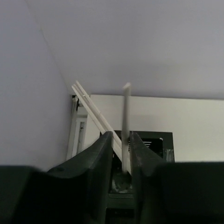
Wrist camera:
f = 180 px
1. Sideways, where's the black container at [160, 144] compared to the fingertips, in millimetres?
Right 53 mm.
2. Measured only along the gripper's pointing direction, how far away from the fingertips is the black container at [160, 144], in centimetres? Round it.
5 cm.
